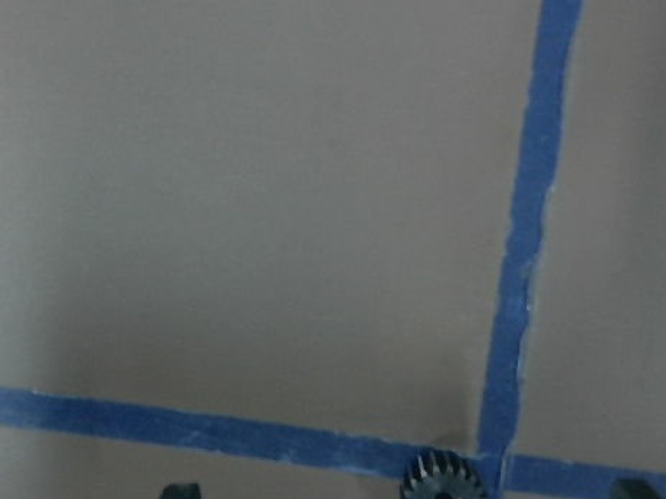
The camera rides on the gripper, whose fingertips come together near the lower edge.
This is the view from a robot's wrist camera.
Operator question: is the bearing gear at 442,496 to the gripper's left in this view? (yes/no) no
